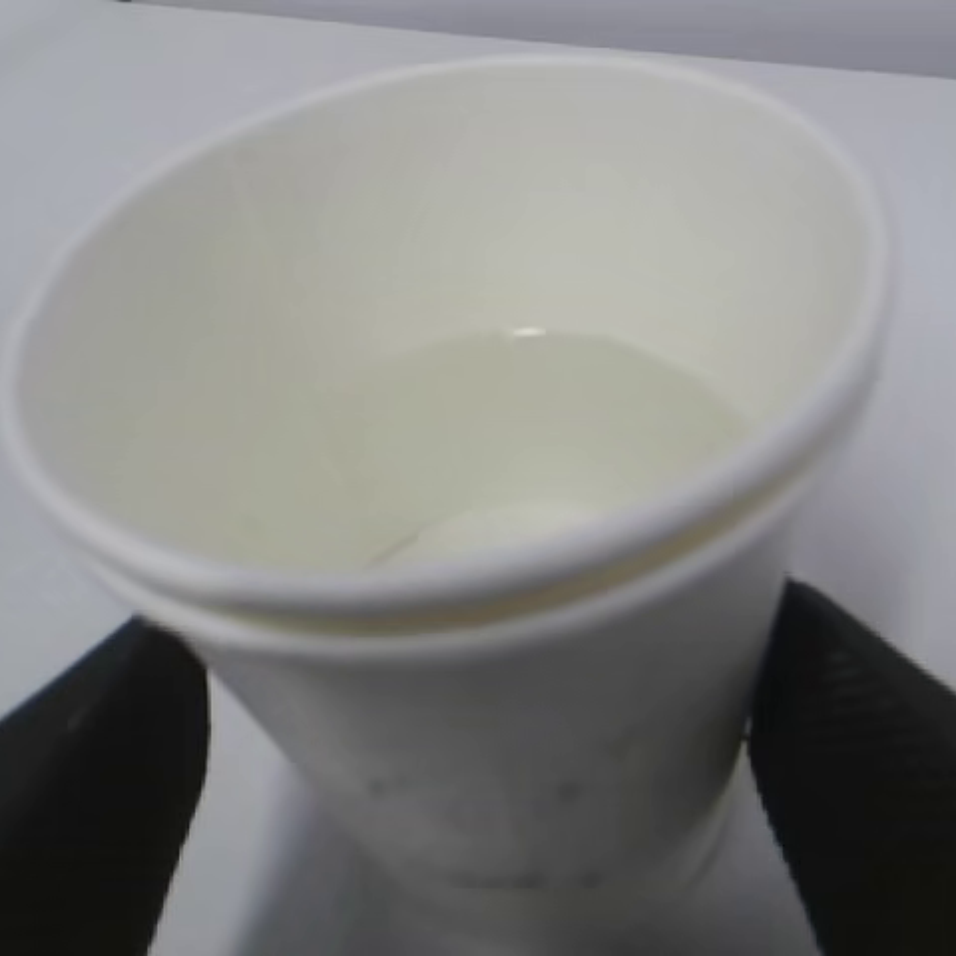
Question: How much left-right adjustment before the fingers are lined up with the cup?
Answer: Best guess: 5 millimetres to the left.

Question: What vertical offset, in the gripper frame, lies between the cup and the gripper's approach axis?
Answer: Around 22 millimetres up, I think.

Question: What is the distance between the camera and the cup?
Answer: About 139 millimetres.

